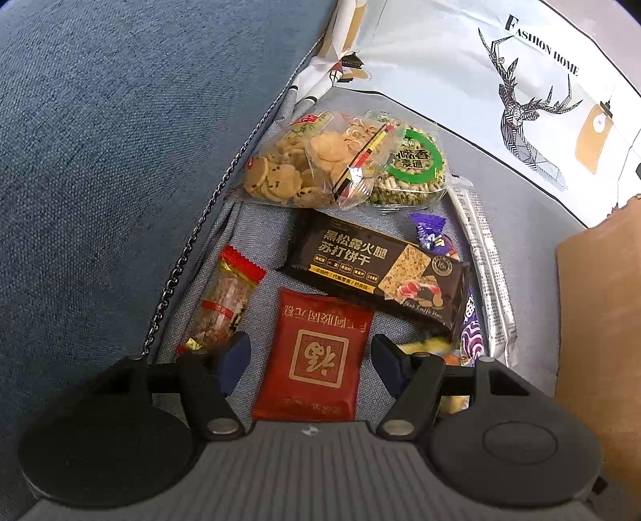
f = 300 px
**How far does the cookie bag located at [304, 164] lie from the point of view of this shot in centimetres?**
16.0

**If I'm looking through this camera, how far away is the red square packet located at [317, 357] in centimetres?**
15.8

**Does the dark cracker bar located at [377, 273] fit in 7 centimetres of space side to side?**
Yes.

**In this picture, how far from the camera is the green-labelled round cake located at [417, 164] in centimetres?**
20.0

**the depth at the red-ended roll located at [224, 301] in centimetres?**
15.7

